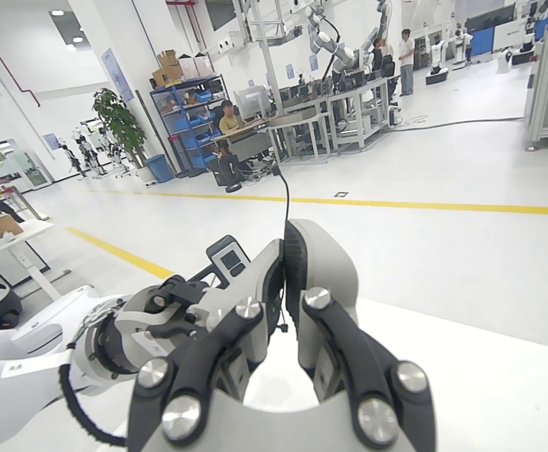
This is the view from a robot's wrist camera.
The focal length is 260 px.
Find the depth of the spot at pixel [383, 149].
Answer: Approx. 3.56 metres.
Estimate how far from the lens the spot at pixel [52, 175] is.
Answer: Approx. 6.40 metres.
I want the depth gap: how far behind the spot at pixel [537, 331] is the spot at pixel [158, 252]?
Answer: Approx. 1.66 metres.
